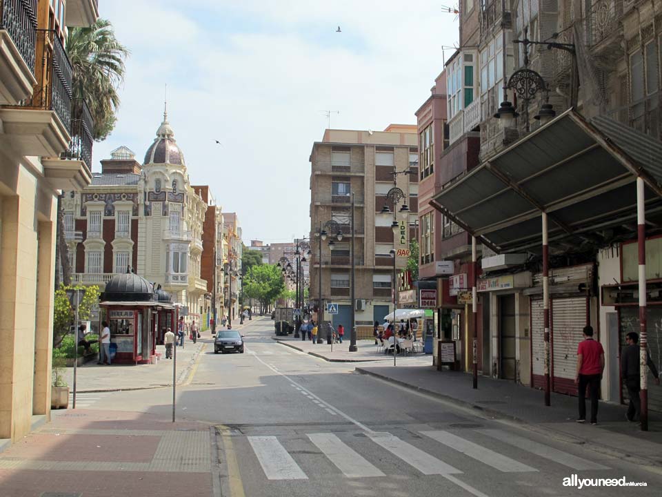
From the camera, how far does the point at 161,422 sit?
1404 centimetres

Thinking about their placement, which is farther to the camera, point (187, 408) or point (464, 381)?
point (464, 381)

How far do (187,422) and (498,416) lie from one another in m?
6.35

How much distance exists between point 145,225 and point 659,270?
206 ft

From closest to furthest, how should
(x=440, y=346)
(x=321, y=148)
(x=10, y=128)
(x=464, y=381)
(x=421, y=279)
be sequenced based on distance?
(x=10, y=128) < (x=464, y=381) < (x=440, y=346) < (x=421, y=279) < (x=321, y=148)

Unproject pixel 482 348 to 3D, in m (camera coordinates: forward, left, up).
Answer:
(25.97, -5.37, -3.56)

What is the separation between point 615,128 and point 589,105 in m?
4.85

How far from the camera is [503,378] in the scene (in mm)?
23766

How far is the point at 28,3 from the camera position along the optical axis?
30.2 ft

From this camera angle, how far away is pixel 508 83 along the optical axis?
19.2 meters

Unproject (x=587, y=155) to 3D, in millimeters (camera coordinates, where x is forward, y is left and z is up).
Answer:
(13906, -4866, 1762)

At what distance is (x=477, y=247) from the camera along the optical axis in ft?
83.4

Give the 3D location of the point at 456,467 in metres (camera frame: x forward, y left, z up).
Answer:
(9.76, -1.68, -2.92)

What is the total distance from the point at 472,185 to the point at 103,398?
11145mm

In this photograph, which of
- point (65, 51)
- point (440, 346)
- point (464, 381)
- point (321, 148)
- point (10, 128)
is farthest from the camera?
point (321, 148)

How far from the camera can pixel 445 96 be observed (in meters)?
31.6

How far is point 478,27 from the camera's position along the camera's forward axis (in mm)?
26281

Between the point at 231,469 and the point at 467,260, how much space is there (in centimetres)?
1868

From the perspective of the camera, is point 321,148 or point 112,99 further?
point 321,148

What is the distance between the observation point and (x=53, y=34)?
39.8ft

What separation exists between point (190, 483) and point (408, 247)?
62923 millimetres

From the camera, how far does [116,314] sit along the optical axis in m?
31.2

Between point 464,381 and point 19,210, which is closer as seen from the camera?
point 19,210
